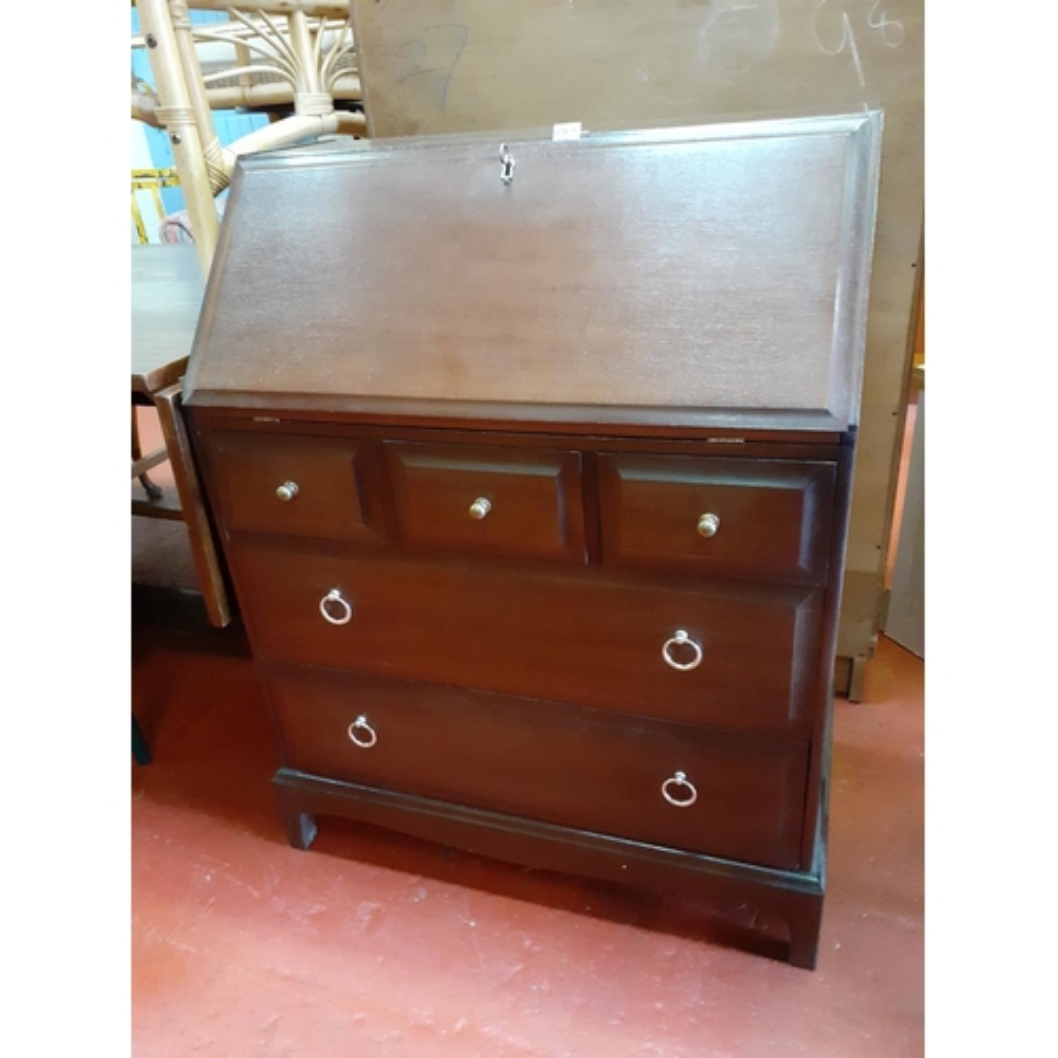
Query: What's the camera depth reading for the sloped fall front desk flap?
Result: Depth: 1.49 m.
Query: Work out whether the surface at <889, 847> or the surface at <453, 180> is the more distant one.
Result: Farther: the surface at <889, 847>
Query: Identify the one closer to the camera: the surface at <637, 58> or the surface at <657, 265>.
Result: The nearer one is the surface at <657, 265>.
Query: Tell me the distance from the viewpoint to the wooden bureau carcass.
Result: I'd estimate 1.48 m.
